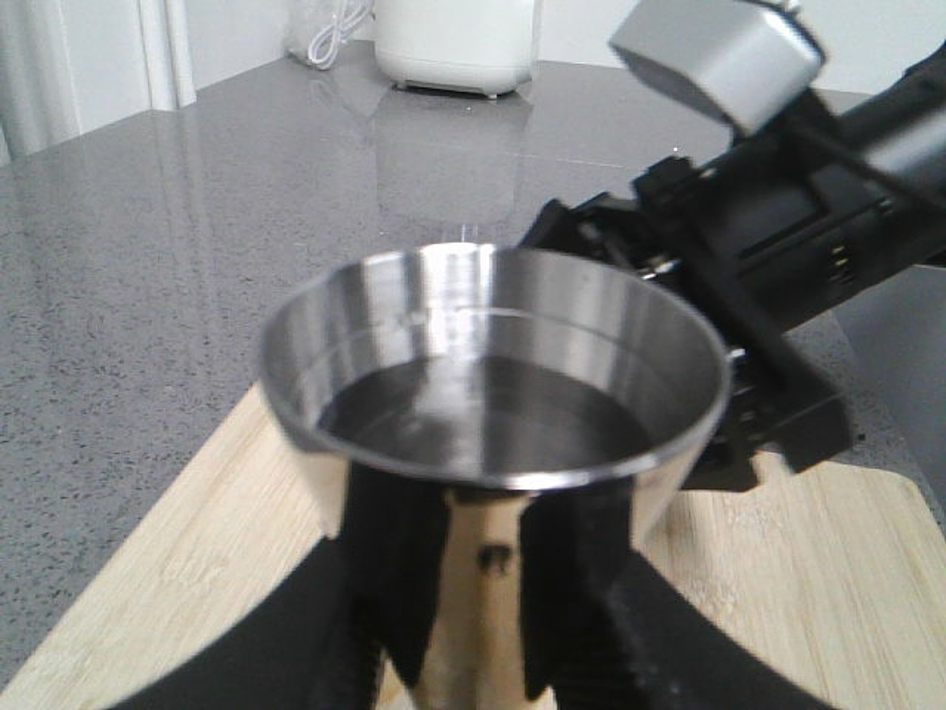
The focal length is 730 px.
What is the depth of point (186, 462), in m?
0.298
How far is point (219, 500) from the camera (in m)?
0.256
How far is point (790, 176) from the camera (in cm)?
23.1
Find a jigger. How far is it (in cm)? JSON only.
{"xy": [513, 406], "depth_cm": 9.7}
